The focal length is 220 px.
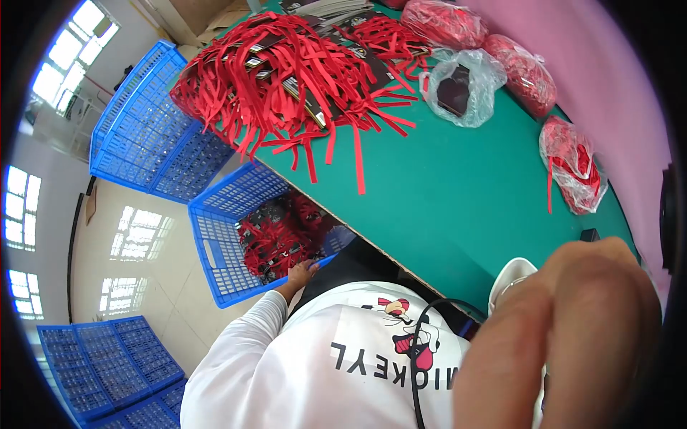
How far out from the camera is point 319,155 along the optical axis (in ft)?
1.254

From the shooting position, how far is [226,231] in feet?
3.788

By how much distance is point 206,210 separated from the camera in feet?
3.276

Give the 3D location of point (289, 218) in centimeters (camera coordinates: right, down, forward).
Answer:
(-31.2, 0.7, 106.6)

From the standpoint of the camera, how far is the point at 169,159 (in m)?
1.078

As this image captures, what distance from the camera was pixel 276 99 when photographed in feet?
1.218

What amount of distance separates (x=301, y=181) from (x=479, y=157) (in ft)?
1.172

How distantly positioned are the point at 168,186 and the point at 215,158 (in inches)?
18.83

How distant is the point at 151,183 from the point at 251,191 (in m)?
0.937

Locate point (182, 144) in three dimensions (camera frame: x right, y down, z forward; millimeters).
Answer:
(-1163, -499, 1108)

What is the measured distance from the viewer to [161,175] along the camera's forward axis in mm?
1089

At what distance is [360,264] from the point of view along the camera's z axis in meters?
0.532

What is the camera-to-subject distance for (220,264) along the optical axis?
0.924 metres

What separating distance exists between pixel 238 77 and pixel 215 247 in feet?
2.960

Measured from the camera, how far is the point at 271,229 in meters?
1.144

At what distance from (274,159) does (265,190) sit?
33.05 inches

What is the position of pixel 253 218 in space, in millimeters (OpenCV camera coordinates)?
(-584, 12, 1209)

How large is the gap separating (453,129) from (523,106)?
293 millimetres
